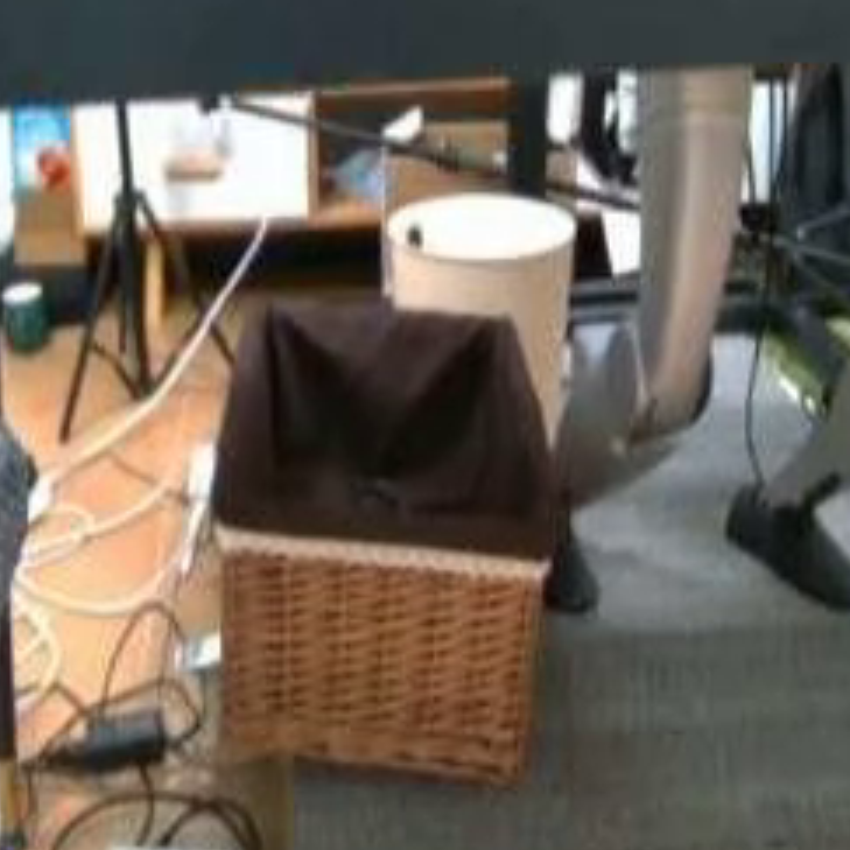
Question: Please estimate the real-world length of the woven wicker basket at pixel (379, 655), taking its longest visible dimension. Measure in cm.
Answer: 29.2 centimetres.

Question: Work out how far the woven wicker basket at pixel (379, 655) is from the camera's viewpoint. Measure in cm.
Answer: 105.7 centimetres.

